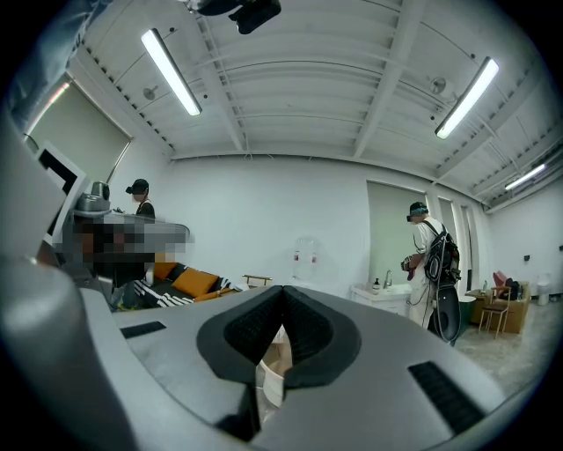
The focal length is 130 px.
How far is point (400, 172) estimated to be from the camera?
1.962 meters

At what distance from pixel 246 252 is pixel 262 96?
2144 mm

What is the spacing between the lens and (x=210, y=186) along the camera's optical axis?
88.61 inches

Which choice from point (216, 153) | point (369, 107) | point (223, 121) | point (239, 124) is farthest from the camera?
point (216, 153)

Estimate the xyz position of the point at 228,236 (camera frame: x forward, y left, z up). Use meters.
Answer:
(1.924, 0.806, -0.245)

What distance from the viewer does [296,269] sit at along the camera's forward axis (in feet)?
4.503

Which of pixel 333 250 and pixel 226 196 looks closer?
pixel 333 250

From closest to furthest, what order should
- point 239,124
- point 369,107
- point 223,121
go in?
point 369,107
point 223,121
point 239,124

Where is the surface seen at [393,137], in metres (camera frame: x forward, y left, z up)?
(1.491, -1.716, 1.264)

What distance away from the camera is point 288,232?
72.76 inches

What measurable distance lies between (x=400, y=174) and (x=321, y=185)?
1.643 meters

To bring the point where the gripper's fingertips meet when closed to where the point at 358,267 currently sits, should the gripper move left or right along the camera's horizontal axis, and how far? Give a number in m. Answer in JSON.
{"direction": "right", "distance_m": 1.041}

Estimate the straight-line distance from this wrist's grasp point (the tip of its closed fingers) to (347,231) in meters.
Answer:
1.908

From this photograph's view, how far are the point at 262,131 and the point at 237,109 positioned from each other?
0.527 metres

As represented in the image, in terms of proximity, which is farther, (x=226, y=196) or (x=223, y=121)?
(x=226, y=196)

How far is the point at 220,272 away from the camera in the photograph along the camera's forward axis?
1.769 meters

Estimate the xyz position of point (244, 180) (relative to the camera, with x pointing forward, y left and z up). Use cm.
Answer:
(219.7, 63.1, 68.9)

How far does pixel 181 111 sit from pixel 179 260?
2.518m

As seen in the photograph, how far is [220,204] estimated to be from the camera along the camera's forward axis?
2.103m

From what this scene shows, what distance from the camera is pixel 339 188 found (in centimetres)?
197.4

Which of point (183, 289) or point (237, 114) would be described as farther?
point (237, 114)

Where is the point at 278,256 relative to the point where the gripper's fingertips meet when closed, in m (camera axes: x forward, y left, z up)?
(1.659, 0.038, -0.440)

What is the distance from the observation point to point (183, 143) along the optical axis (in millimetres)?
2266

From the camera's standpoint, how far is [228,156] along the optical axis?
243.6 centimetres

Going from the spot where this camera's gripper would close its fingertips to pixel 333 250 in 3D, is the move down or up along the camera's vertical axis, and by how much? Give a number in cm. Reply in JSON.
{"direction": "down", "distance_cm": 35.6}

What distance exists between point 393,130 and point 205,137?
3.222 metres

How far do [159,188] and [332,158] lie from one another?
3689 mm
